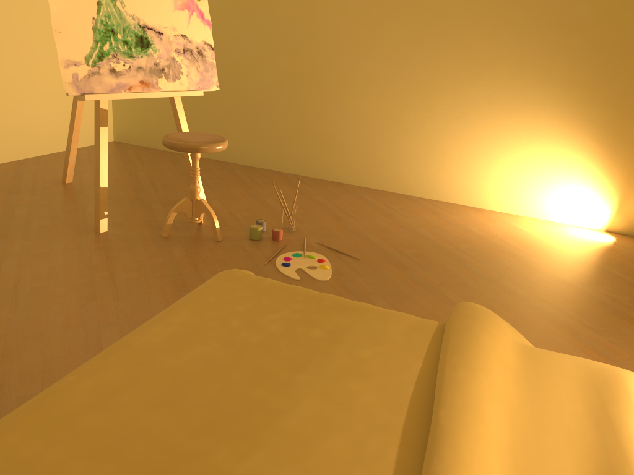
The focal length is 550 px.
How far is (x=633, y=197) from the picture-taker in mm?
3764

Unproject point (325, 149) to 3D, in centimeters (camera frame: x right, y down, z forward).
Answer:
(7, -72, 449)

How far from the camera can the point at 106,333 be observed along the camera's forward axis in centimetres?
209

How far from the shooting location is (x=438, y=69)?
13.1ft

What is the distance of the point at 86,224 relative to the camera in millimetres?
3135

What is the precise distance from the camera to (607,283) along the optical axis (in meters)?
2.99

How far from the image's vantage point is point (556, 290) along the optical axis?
2.83 m

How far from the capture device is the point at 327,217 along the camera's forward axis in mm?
3643

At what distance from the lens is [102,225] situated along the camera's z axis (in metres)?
3.04

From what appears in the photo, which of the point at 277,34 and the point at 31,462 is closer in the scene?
the point at 31,462

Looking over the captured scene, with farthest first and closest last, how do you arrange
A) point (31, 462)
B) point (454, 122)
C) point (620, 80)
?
point (454, 122), point (620, 80), point (31, 462)

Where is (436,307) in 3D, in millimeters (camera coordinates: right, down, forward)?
(551, 322, 2538)

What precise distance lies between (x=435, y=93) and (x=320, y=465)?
3516mm

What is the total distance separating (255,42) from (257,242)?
6.87ft

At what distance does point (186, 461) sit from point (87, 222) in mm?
2519

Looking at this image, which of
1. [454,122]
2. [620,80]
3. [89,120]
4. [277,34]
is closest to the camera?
[620,80]

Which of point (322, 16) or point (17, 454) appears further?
point (322, 16)

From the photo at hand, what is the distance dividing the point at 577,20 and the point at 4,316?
145 inches

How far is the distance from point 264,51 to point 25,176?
2.04 metres

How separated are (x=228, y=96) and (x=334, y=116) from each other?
3.18 ft

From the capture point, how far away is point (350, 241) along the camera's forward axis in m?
3.25

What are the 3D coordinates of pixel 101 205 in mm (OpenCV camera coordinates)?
(-1188, -176, 3024)

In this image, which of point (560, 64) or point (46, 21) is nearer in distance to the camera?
point (560, 64)
